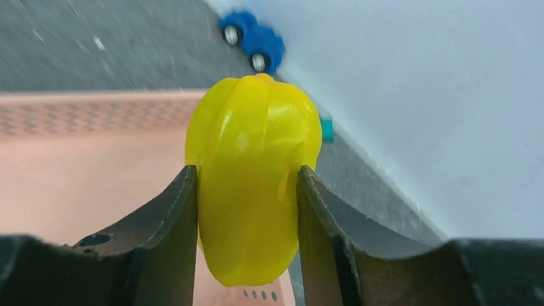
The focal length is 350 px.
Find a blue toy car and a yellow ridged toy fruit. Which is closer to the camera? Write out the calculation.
Blue toy car: pixel (252, 37), depth ≈ 44.3 cm
Yellow ridged toy fruit: pixel (252, 140), depth ≈ 12.2 cm
Depths: 12.2 < 44.3
Closer to the camera: yellow ridged toy fruit
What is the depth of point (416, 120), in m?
0.452
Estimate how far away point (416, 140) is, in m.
0.474
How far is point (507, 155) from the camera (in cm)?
41.9
